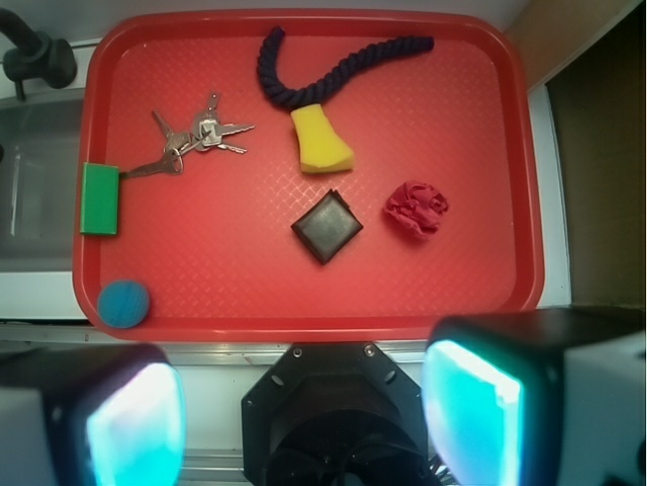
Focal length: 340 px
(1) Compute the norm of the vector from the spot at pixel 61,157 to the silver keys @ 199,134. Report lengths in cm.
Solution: 14.0 cm
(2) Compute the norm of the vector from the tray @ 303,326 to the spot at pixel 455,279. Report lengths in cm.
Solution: 14.3 cm
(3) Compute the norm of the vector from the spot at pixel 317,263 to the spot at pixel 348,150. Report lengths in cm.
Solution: 10.1 cm
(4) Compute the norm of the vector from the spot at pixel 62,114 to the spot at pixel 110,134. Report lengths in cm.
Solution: 6.1 cm
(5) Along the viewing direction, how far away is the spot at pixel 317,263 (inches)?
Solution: 11.8 in
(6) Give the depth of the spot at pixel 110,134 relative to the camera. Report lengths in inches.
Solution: 12.1 in
